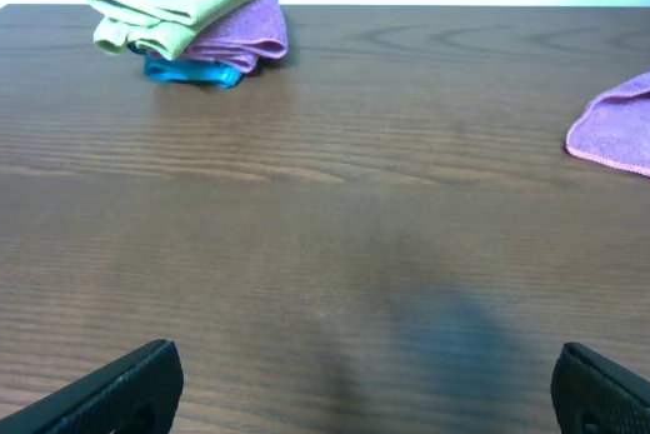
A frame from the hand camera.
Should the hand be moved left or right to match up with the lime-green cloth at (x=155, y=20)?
Left.
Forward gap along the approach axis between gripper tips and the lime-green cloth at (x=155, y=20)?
30.4 centimeters.
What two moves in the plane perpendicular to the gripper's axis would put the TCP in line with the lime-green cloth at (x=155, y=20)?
17.4 centimeters to the left / 7.4 centimeters up.
